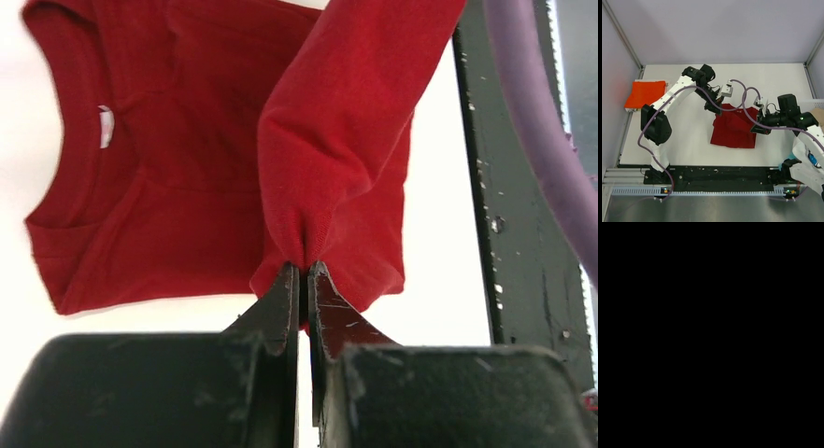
By my estimate, the cloth at (318, 140) is 5.6 inches from the camera.
Seen from the camera, the spot at pixel (24, 322) lies at a depth of 9.7 inches.
Between the spot at pixel (121, 57) and the spot at pixel (471, 22), the one that comes first in depth is the spot at pixel (121, 57).
Looking at the spot at pixel (122, 312) and the spot at pixel (494, 327), what sits nearer the lens is the spot at pixel (122, 312).
